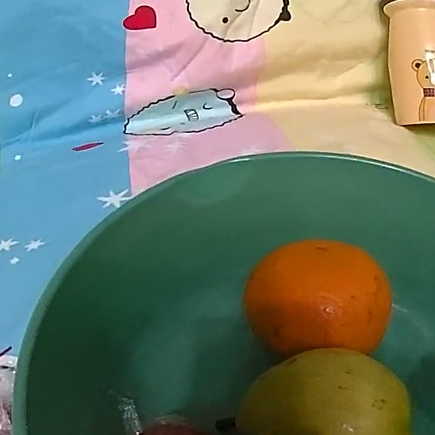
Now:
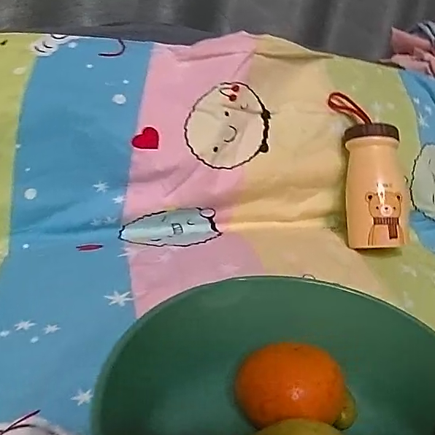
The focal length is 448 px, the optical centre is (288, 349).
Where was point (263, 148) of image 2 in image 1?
[284, 16]
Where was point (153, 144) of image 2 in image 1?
[150, 24]
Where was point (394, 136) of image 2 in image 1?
out of view
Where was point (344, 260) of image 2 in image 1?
[391, 139]
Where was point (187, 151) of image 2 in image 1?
[192, 26]
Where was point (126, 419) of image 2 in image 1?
[91, 356]
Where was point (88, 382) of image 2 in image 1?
hidden
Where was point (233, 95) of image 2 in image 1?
out of view
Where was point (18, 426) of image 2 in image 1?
out of view
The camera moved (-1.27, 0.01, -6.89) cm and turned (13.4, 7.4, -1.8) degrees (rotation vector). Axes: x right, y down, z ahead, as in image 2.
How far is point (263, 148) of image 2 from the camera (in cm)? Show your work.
Match in image 1: (284, 16)
Lens distortion: too large to triangulate
Estimated depth ≈ 43.4 cm
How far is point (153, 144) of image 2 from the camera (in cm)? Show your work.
Match in image 1: (150, 24)
Lens distortion: too large to triangulate
Estimated depth ≈ 38.4 cm
